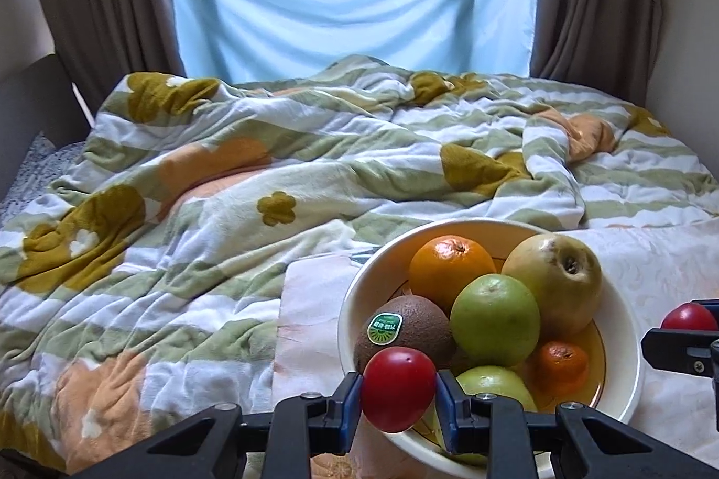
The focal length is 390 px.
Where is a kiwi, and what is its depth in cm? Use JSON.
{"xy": [412, 327], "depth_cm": 20.9}
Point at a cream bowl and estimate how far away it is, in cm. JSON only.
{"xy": [622, 324], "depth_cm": 23.3}
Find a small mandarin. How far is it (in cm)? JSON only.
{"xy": [562, 361], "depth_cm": 21.0}
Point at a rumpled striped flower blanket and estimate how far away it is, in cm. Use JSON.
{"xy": [241, 188], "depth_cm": 61.6}
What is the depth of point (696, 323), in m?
0.131
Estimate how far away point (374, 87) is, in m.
0.931
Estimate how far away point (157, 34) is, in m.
0.868
